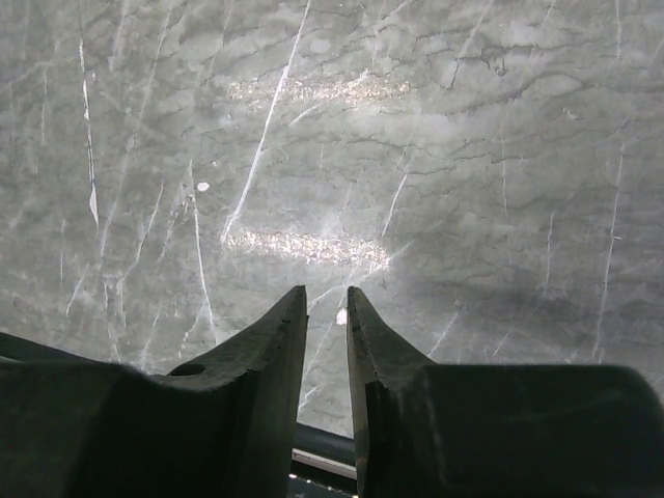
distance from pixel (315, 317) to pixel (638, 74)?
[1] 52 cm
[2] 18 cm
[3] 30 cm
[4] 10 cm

[2] 18 cm

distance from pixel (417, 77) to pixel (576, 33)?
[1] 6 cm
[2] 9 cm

[1] 6 cm

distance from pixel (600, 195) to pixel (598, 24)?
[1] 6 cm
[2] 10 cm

[1] 6 cm

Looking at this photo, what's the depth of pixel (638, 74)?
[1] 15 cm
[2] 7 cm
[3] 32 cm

[1] 15 cm

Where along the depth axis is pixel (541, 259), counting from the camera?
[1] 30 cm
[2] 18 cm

[2] 18 cm

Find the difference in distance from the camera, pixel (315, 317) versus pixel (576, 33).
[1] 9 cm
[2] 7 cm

[2] 7 cm

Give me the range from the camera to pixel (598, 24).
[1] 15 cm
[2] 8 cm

[1] 15 cm

